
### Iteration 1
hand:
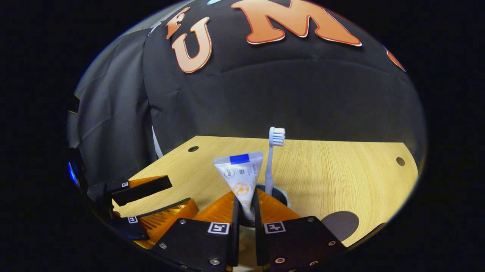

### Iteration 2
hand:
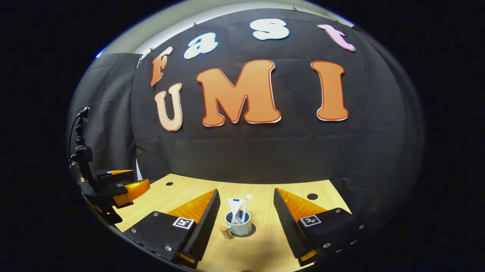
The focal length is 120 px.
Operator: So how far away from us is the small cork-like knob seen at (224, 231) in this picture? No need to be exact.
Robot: about 29 centimetres
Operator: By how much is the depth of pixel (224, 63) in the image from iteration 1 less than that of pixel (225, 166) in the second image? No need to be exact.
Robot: 31 centimetres
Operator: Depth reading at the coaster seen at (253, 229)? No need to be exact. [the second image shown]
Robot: about 36 centimetres
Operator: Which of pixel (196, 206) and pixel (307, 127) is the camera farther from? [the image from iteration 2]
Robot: pixel (307, 127)
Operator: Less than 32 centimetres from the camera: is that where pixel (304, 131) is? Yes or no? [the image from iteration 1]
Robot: no
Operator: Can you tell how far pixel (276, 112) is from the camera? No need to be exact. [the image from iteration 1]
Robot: about 42 centimetres
